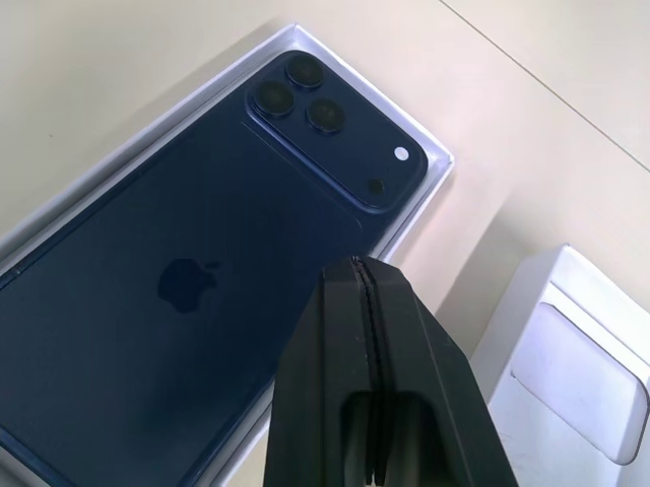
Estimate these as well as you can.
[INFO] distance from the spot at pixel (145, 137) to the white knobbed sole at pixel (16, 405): Not in this picture
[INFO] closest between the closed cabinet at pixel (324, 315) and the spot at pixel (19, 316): Not in frame
[INFO] estimated depth of the white box at pixel (435, 162): 17.9 cm
